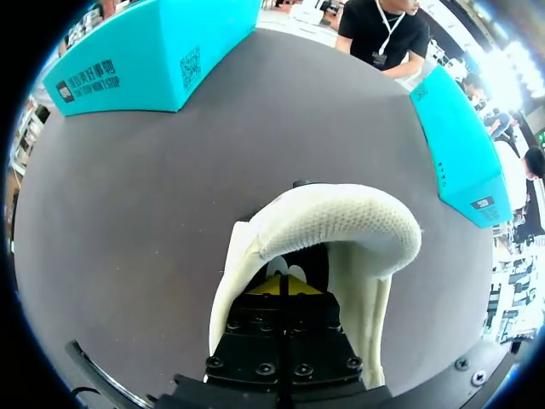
<question>camera to the surface at x=160, y=176 distance pls
[cm] Reply in plain English.</question>
<answer>Roughly 13.8 centimetres.</answer>
<question>Can you measure the surface at x=155, y=210 to the surface at x=143, y=135, in cm? Reply in plain English.</question>
<answer>They're about 9.5 centimetres apart.</answer>
<question>how about the surface at x=263, y=99, is it farther than 29 centimetres from the camera
(yes/no)</question>
<answer>no</answer>
<question>Is the surface at x=192, y=210 at less than 20 centimetres from the camera? (yes/no)</question>
<answer>yes</answer>
<question>Out of the surface at x=155, y=210 and the surface at x=335, y=125, which one is the farther away? Reply in plain English.</question>
<answer>That's the surface at x=335, y=125.</answer>
<question>What depth would a depth sensor at the camera report for the surface at x=170, y=229, in cm? Reply in plain English.</question>
<answer>It's about 13.1 centimetres away.</answer>
<question>What is the distance between the camera and the surface at x=143, y=135, in cm? Reply in plain English.</question>
<answer>Depth: 14.1 centimetres.</answer>
